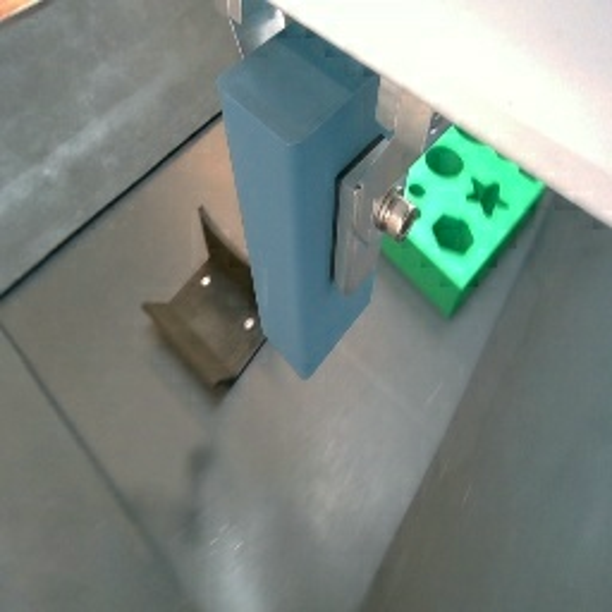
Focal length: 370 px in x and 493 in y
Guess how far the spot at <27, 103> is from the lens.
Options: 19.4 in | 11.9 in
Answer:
19.4 in
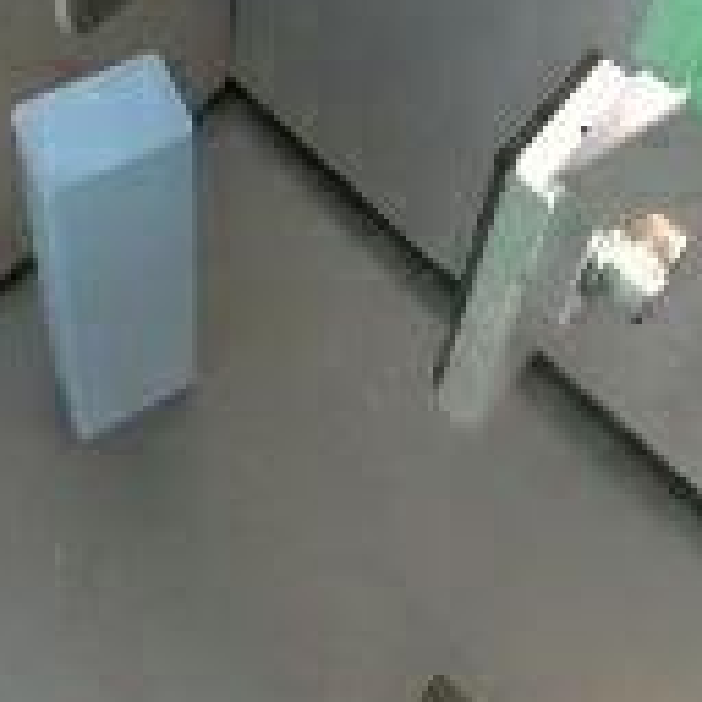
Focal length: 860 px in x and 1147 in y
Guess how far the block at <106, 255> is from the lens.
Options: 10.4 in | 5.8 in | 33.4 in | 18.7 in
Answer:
10.4 in
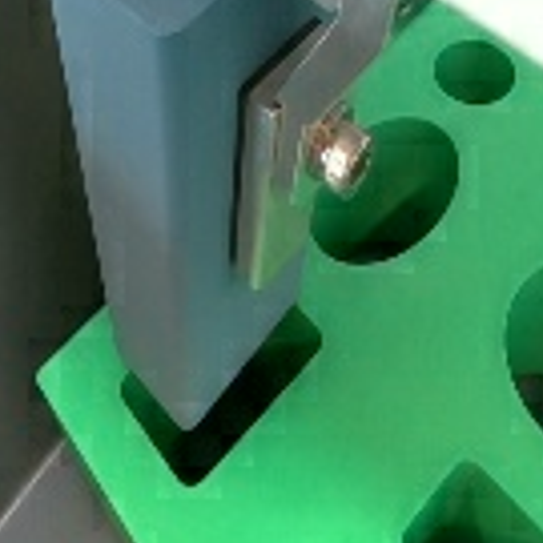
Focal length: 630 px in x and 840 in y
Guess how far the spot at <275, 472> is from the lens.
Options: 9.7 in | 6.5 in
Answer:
6.5 in
